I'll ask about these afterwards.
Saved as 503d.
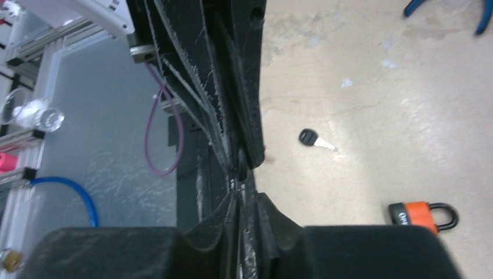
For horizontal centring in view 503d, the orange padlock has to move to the left.
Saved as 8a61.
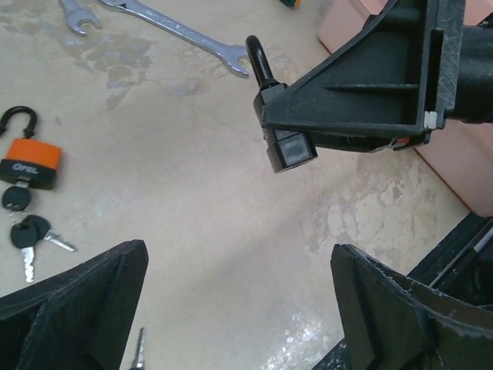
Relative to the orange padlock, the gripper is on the right.
